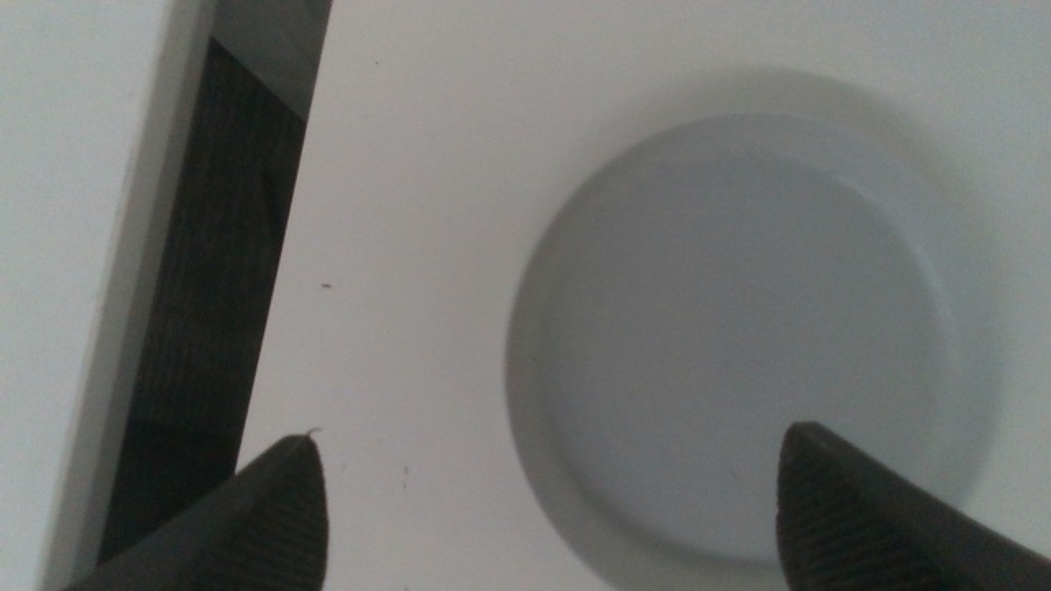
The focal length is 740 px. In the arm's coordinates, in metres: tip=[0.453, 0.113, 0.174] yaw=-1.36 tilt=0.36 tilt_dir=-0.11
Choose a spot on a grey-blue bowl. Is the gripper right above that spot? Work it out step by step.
Grey-blue bowl: at (756, 335)
Where the gripper would land: (492, 357)
Error right in the image ≈ 0.103 m
Error up in the image ≈ 0.003 m
Image right, in the arm's axes = (cos(yaw), sin(yaw)) = (cos(-1.36), sin(-1.36)) = (0.209, -0.978)
Image up, in the arm's axes = (-sin(yaw), cos(yaw)) = (0.978, 0.209)
Move = error right * image right + error up * image up = 0.103 * (0.209, -0.978) + 0.003 * (0.978, 0.209) = (0.024, -0.100) m
Goal = tip + move = (0.453, 0.113) + (0.024, -0.100) = (0.477, 0.013) m
Length of the move = sqrt(0.024^2 + (-0.100)^2) = 0.103 m
Lined up (within 0.02 m)? 0.103 >= 0.02, so no
